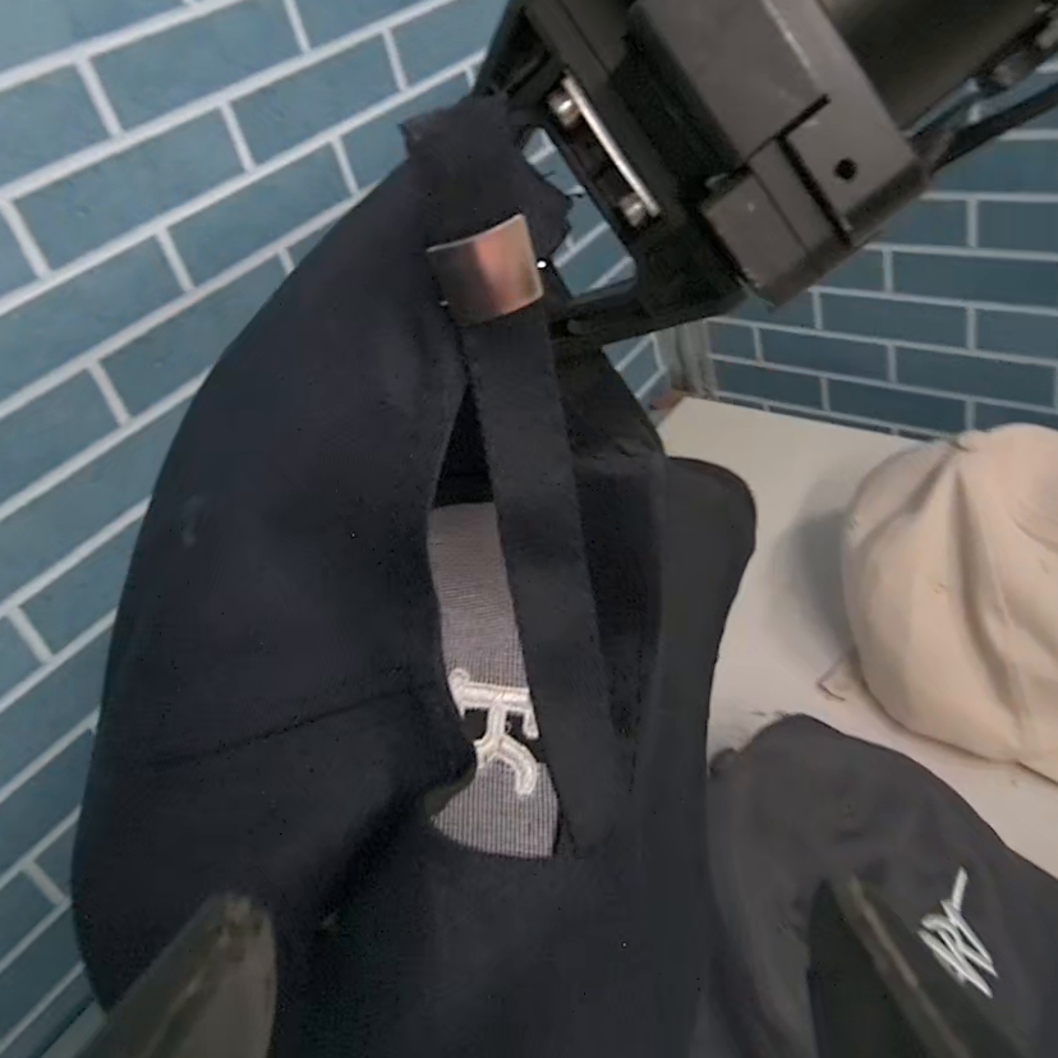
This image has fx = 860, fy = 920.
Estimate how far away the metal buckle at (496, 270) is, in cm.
14.8
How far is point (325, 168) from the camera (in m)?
0.532
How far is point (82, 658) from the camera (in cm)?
46.9
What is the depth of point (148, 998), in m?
0.074
